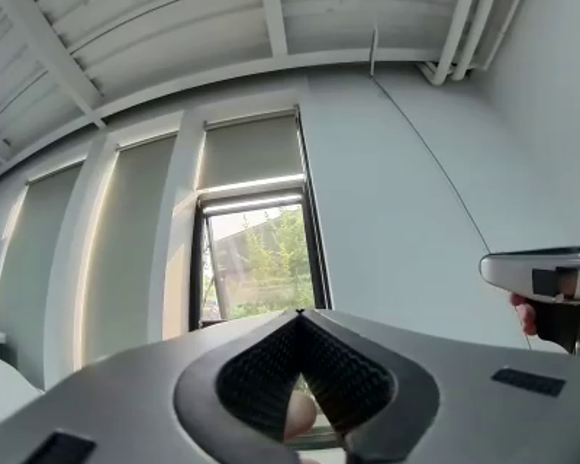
<question>I'd like the distance from the camera to the spot at pixel 180,183. (Unit: cm)</question>
<answer>114.6</answer>
<question>What is the distance between the camera and the spot at pixel 248,215 in cm?</question>
<answer>147.8</answer>
<question>Give the pixel coordinates of a grey screen.</question>
<answer>250,152</answer>
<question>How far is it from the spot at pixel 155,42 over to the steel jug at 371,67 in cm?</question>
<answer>Steel jug not found.</answer>
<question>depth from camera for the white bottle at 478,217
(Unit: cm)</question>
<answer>White bottle not found.</answer>
